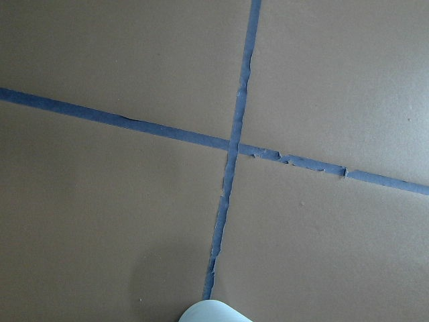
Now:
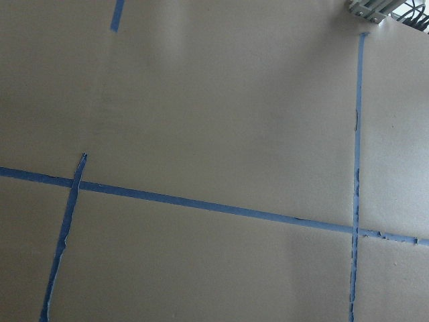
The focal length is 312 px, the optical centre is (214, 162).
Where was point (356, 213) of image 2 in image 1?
[238, 120]
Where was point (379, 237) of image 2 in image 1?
[277, 161]
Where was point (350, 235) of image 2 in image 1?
[223, 152]
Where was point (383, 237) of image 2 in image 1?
[285, 160]
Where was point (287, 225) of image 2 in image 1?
[103, 126]
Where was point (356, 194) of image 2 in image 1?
[243, 91]
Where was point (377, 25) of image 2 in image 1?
out of view
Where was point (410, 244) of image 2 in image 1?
[333, 176]
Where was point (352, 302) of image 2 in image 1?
[214, 258]
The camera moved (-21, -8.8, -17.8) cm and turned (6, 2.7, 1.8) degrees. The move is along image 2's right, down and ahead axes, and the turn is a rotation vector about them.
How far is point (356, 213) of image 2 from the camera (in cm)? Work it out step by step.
In image 1: (238, 120)
Lens distortion: small
Without the rotation = (238, 120) rotated by (-6, -2.7, -1.8) degrees = (222, 152)
Parallax in x = 222 - 356 = -134 px
Pixels from centre = 222 - 214 = 8 px
Depth = (focal length * move right - pixels from centre * move ahead) / parallax = (312 * (-21) - 8 * (-17.8)) / (-134) = (-6552 - (-142.4)) / (-134) = -6409.6 / (-134) = 47.8 cm
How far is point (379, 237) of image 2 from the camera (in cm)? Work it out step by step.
In image 1: (277, 161)
Lens distortion: small
Without the rotation = (277, 161) rotated by (-6, -2.7, -1.8) degrees = (263, 192)
Parallax in x = 263 - 379 = -116 px
Pixels from centre = 263 - 214 = 49 px
Depth = (focal length * move right - pixels from centre * move ahead) / parallax = (312 * (-21) - 49 * (-17.8)) / (-116) = (-6552 - (-872.2)) / (-116) = -5679.8 / (-116) = 49.0 cm
